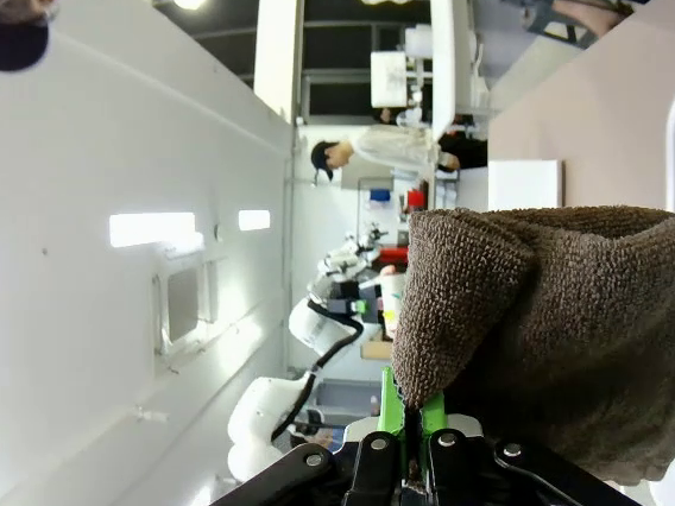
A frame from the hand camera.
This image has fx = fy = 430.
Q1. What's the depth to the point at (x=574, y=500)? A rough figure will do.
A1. ~0.07 metres

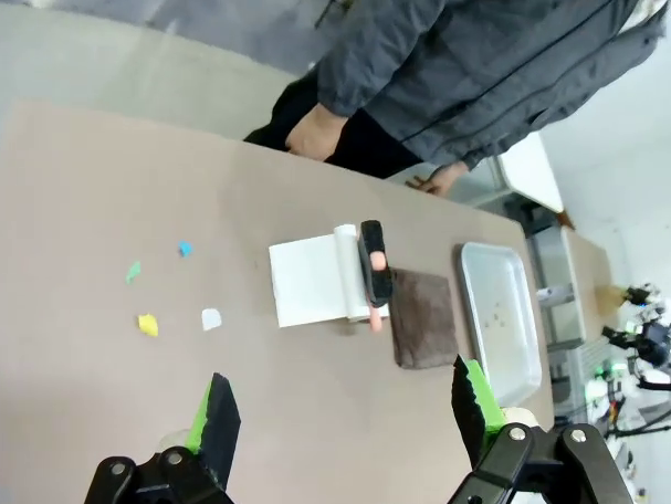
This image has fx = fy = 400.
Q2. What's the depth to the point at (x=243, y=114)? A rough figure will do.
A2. ~1.75 metres

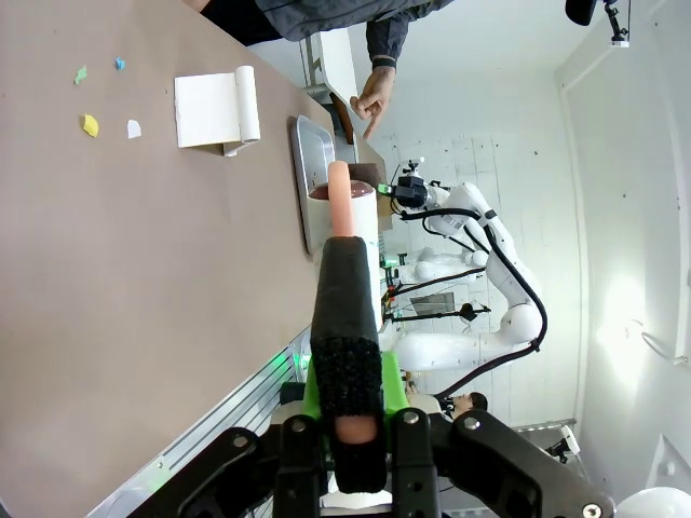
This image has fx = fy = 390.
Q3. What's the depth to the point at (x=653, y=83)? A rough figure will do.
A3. ~1.71 metres

